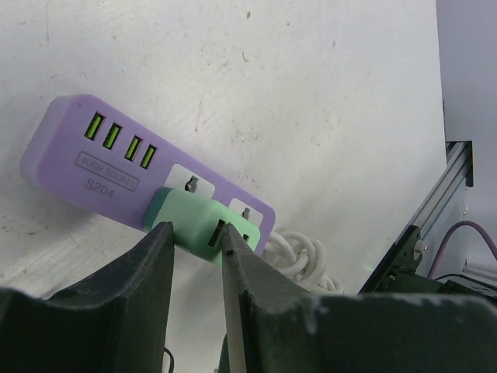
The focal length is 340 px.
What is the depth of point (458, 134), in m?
0.556
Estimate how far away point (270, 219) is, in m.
0.238
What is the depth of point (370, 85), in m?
0.348
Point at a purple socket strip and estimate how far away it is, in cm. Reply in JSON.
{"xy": [86, 166], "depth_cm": 15.3}
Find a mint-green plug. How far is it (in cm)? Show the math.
Position in the image: (187, 218)
Edges: (190, 251), (215, 201)
Size in the image = √((215 - 190)² + (251 - 201)²) = 56 px
Physical size ≈ 2.5 cm
Distance from the camera = focal length × physical size / size in the image = 340 × 2.5 / 56 = 15.2 cm
